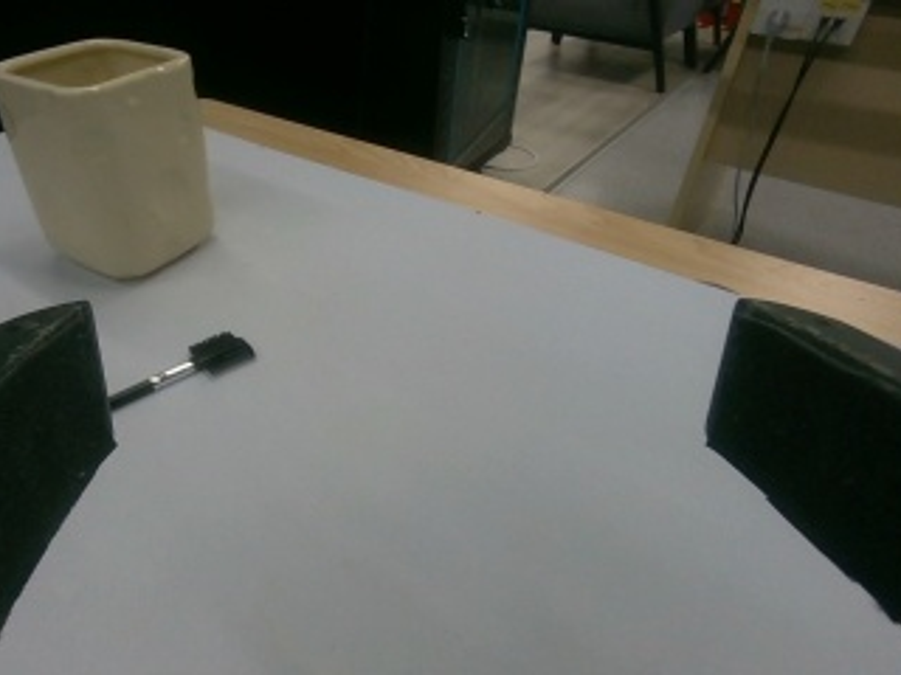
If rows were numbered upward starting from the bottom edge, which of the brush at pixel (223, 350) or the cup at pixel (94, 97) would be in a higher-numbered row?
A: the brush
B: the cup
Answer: B
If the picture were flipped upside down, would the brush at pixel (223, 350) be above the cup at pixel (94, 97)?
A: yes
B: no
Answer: A
